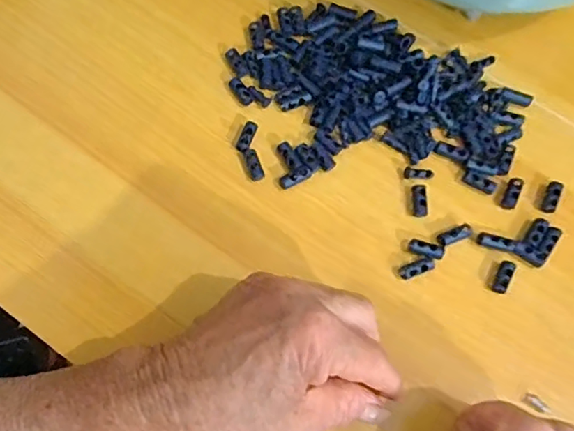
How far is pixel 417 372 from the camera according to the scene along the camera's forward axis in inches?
11.90

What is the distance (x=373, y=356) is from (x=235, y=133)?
15.9 centimetres

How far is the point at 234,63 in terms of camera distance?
344 mm

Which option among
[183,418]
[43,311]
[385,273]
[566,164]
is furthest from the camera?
[566,164]

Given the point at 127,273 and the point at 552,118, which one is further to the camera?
the point at 552,118

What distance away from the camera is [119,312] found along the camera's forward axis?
0.279 metres

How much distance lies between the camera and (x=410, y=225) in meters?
0.330

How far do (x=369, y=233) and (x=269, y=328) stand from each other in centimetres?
12.3

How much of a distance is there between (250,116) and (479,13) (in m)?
0.167

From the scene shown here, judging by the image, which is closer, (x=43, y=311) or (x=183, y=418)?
(x=183, y=418)

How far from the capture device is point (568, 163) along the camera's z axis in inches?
14.14

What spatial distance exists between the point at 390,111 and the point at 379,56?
3.9 centimetres

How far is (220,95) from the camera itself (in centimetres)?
33.7

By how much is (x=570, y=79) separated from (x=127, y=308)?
31.4 cm

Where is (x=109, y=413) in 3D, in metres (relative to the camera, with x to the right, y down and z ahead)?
(-0.076, 0.085, 0.211)

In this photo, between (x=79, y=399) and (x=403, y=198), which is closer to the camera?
(x=79, y=399)

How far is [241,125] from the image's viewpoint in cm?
33.3

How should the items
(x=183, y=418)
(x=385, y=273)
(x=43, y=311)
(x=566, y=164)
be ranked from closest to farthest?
(x=183, y=418)
(x=43, y=311)
(x=385, y=273)
(x=566, y=164)

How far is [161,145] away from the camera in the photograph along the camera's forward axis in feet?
1.042

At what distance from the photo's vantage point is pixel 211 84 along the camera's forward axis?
33.8 cm

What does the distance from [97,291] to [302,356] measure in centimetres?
13.0

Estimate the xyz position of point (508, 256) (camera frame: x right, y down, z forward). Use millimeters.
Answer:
(123, 25, 333)

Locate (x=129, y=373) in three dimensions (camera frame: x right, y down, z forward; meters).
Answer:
(-0.070, 0.071, 0.223)
